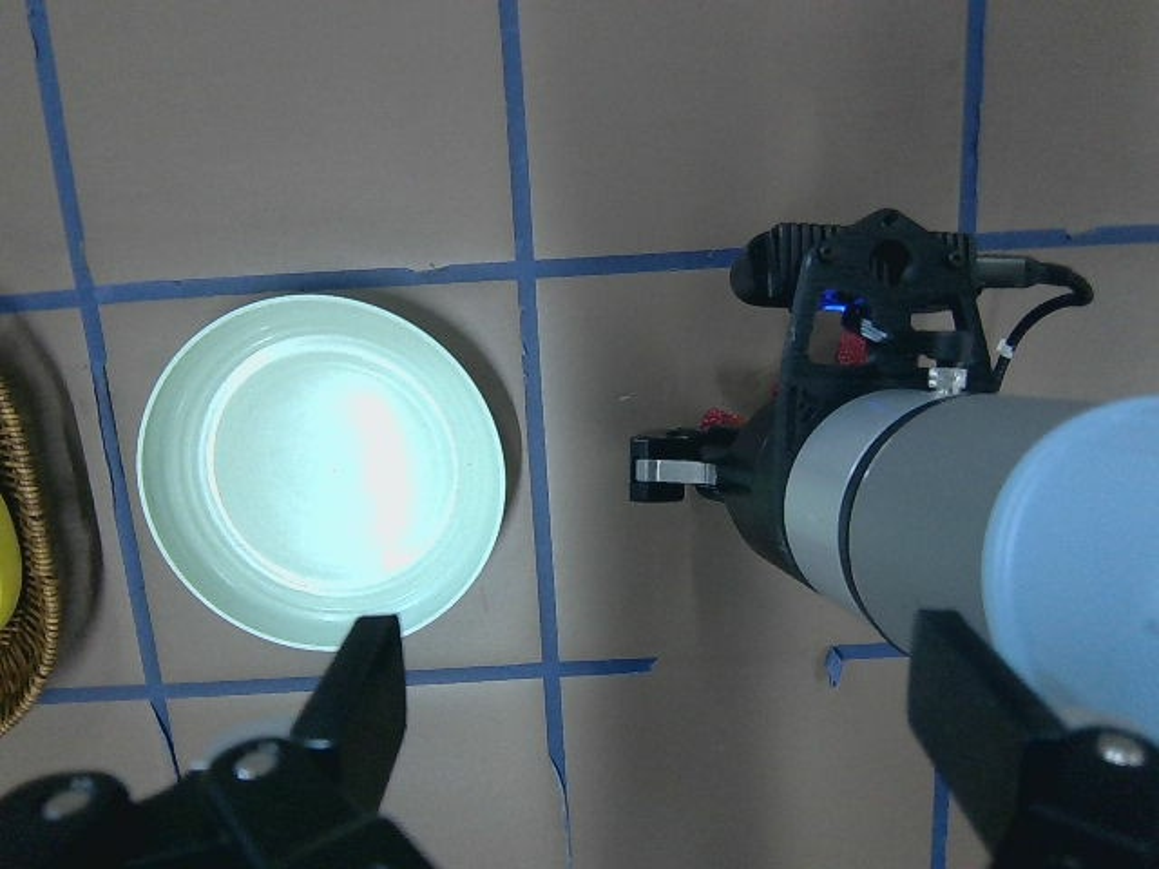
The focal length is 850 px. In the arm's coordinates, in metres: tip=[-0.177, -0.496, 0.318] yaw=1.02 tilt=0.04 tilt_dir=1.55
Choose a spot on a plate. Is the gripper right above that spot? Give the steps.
Plate: at (319, 453)
Where the gripper would land: (609, 392)
Gap right in the picture ~ -0.163 m
Gap up in the picture ~ -0.031 m
Picture right, in the arm's axes = (cos(yaw), sin(yaw)) = (cos(1.02), sin(1.02)) = (0.523, 0.852)
Picture up, in the arm's axes = (-sin(yaw), cos(yaw)) = (-0.852, 0.523)
Move = gap right * picture right + gap up * picture up = -0.163 * (0.523, 0.852) + (-0.031) * (-0.852, 0.523) = (-0.059, -0.155) m
Goal = tip + move = (-0.177, -0.496) + (-0.059, -0.155) = (-0.236, -0.651) m
Length of the move = sqrt((-0.059)**2 + (-0.155)**2) = 0.166 m
Lined up (within 0.02 m)? 0.166 >= 0.02, so no
